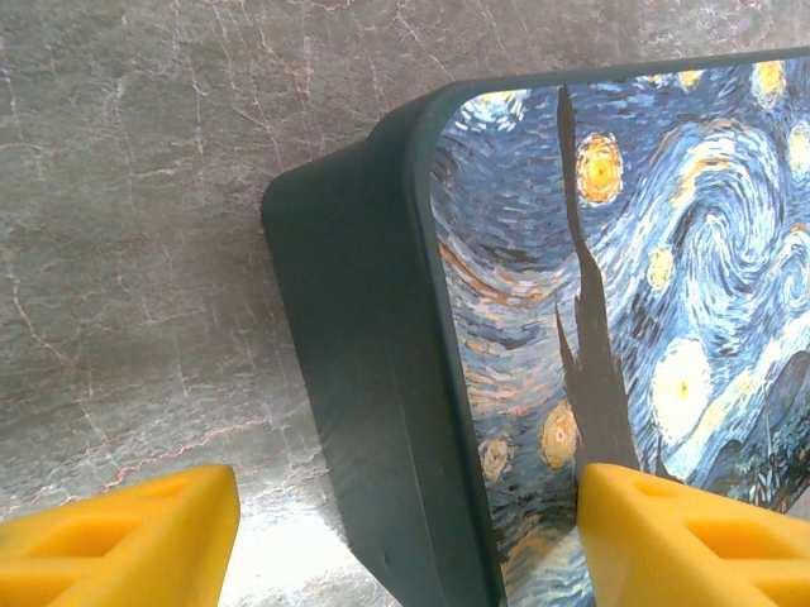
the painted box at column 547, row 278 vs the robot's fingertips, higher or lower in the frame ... higher
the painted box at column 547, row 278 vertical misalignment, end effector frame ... 40 millimeters up
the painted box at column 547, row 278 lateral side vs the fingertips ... right
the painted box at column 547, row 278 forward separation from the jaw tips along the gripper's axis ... 7 millimeters
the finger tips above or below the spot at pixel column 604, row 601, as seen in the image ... above
